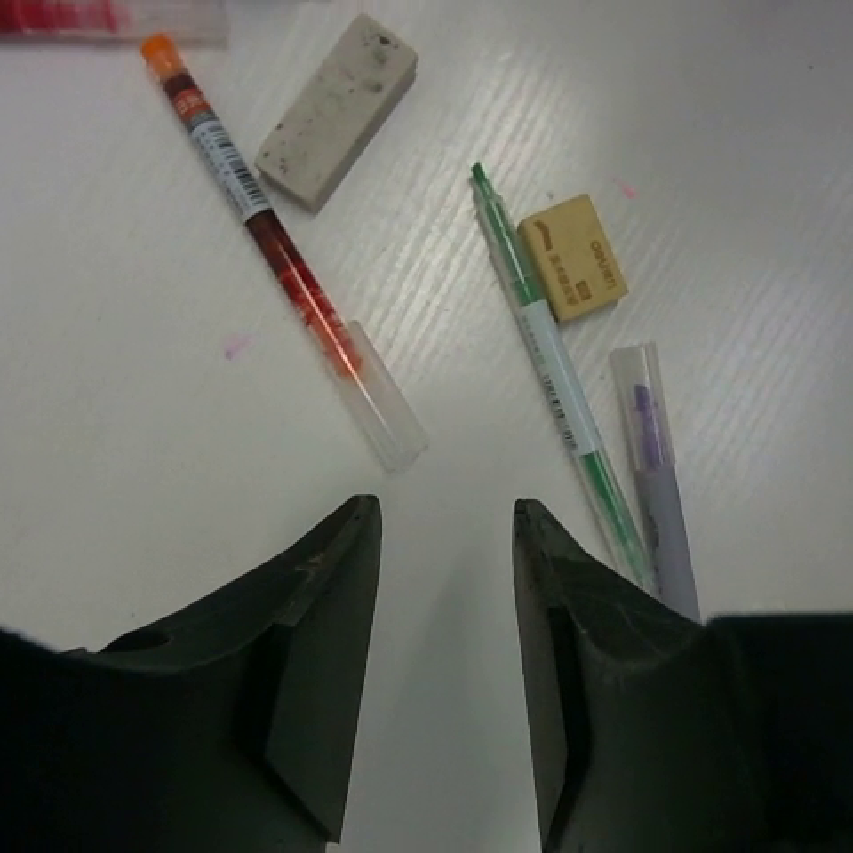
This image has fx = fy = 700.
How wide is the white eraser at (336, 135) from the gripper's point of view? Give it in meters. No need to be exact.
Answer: Roughly 0.02 m.
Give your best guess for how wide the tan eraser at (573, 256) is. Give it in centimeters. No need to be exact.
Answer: Roughly 2 cm.
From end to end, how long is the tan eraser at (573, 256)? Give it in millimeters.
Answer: Roughly 33 mm.
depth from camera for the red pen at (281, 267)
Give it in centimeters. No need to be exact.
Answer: Roughly 20 cm.
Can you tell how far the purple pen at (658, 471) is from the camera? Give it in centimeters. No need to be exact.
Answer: Roughly 21 cm.
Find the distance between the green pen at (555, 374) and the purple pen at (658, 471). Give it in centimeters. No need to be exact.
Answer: Roughly 4 cm.
